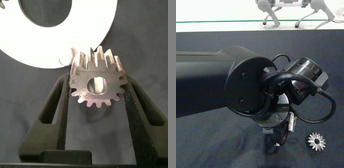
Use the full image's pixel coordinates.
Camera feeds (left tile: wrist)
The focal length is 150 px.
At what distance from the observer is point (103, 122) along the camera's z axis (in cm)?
22.5

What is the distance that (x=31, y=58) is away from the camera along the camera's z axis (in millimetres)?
163

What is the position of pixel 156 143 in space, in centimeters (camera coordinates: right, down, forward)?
(3.3, 2.7, 6.8)

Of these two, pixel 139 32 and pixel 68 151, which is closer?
pixel 68 151

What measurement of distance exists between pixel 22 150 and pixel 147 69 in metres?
0.17

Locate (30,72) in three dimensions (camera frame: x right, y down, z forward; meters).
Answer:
(-0.063, -0.013, 0.179)

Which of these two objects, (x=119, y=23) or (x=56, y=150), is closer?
(x=56, y=150)

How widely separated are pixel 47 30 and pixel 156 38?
12.4 cm

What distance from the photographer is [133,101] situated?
0.308 ft

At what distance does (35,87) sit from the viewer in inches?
7.43

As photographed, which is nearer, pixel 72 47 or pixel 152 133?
pixel 152 133

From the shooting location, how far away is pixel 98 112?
216 mm

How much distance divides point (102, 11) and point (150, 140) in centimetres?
12.8

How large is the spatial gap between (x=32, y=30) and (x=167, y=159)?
0.494 feet

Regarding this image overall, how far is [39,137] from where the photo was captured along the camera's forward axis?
6.9 cm

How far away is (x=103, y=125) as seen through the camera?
0.23 meters

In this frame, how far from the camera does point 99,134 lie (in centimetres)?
23.5
